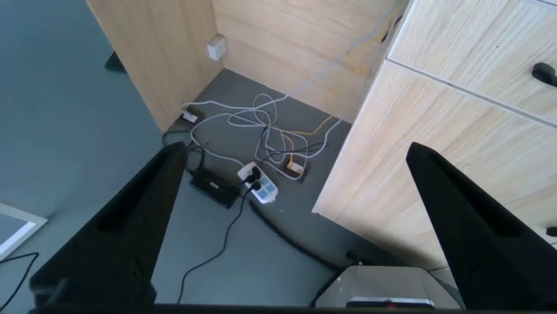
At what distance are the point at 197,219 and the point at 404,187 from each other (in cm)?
68.2

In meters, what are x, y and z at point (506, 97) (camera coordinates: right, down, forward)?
(0.297, -0.084, 0.381)

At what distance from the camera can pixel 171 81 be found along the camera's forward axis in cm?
105.4

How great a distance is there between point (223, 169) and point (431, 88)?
2.643 feet

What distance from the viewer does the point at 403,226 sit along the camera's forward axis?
30.62 inches

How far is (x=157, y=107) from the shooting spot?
1054 millimetres

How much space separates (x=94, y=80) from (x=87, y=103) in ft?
0.404

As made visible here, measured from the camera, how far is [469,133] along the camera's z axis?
452 mm

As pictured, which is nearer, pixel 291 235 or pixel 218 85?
pixel 291 235

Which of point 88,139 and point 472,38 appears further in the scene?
point 88,139

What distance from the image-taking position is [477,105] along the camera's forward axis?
0.410m

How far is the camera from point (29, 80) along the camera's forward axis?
1.222 m

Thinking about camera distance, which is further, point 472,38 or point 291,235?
point 291,235

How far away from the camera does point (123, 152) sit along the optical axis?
110.0 cm

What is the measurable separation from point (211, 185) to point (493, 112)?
83.7 centimetres

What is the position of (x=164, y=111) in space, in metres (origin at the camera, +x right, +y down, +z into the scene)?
(-0.437, -0.188, 1.096)

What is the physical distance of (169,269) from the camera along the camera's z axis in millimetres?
924

